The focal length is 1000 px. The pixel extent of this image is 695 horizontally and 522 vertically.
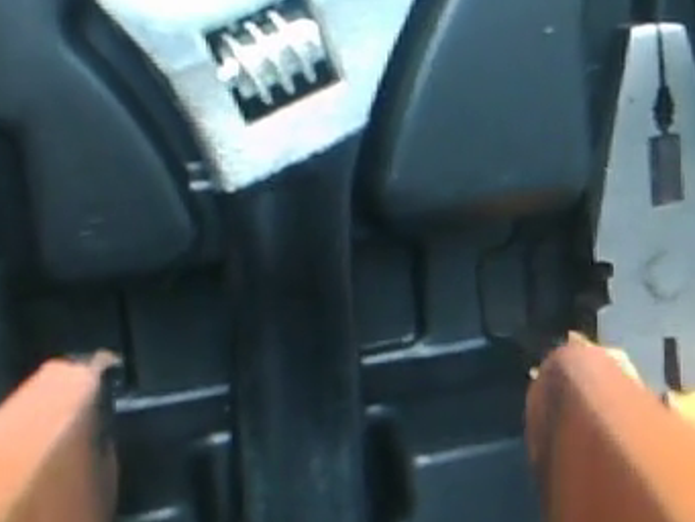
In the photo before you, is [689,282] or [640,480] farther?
[689,282]

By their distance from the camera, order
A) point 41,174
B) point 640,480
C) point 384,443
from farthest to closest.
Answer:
point 384,443
point 41,174
point 640,480

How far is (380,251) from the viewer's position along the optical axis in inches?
6.57

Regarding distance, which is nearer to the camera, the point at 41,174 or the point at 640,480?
the point at 640,480

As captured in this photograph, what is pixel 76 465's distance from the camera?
105mm

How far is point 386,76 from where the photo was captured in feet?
0.470

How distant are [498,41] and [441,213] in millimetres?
26

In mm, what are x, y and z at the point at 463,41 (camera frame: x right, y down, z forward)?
(17, -31, 140)

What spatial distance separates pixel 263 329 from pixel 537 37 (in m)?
0.058

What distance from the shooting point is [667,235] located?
164 mm

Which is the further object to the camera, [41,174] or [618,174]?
[618,174]

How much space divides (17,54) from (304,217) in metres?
0.045

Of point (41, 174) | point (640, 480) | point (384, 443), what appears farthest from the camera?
point (384, 443)

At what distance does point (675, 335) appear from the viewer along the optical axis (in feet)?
0.552

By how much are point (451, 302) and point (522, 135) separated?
37mm

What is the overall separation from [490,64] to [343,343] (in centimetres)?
4.6

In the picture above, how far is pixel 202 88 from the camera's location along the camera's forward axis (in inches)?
5.32

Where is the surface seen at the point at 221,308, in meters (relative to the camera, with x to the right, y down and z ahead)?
(-0.020, 0.007, 0.160)

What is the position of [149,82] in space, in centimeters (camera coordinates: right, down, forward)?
(-2.7, -2.5, 13.7)

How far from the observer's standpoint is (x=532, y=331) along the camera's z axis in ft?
0.579

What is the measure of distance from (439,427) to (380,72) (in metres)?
0.056

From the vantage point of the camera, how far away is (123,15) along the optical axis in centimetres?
12.9

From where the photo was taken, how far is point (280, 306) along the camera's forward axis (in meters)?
0.147
